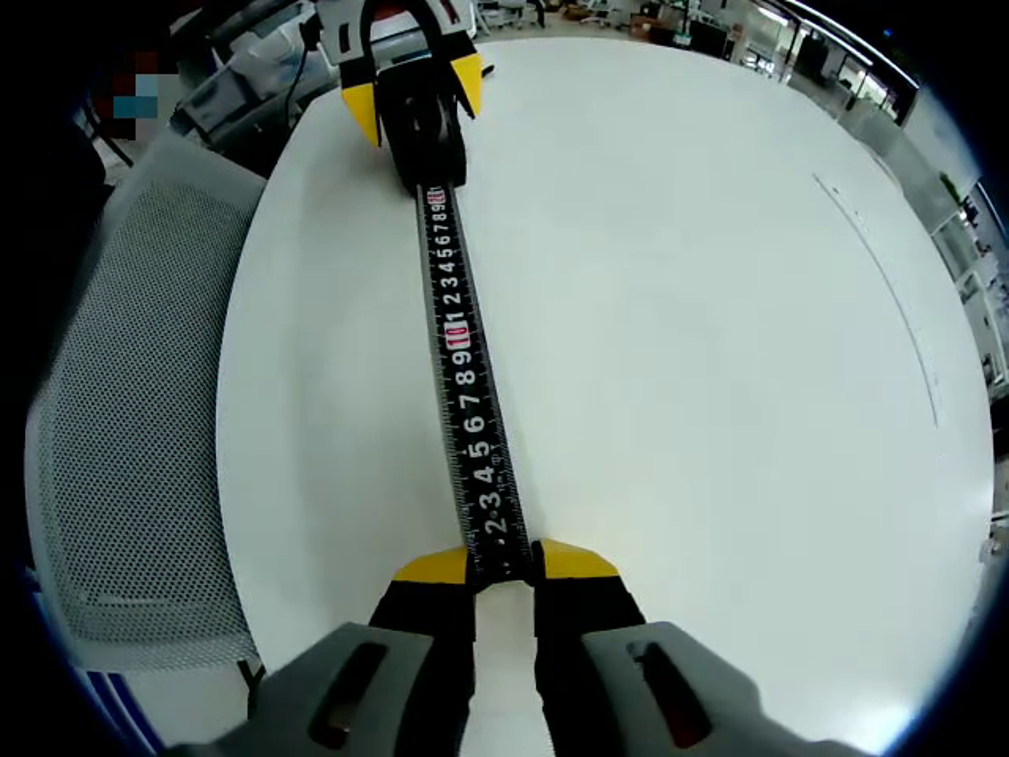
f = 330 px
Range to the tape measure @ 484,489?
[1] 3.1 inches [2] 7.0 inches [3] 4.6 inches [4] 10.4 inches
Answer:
3
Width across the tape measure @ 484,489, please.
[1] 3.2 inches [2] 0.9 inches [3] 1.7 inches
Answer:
2
